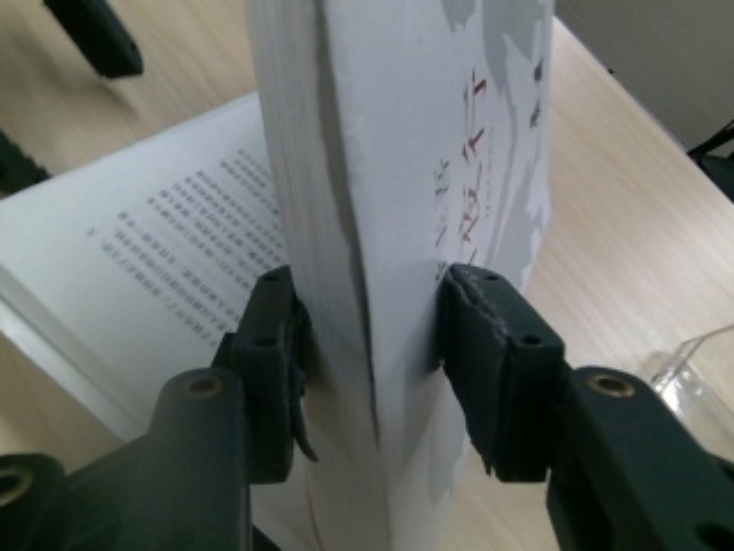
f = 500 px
the flat printed page at (147, 230) distance from lens (centimetres) ... 19
the surface at (92, 198) range from camera (centimetres) ... 19
the surface at (384, 373) depth estimate (centimetres) ... 9
measured depth of the surface at (14, 304) (centimetres) ... 16
the surface at (544, 350) camera depth (centimetres) ... 7
measured distance the surface at (384, 373) to the flat printed page at (147, 230) (centimetres) ... 14
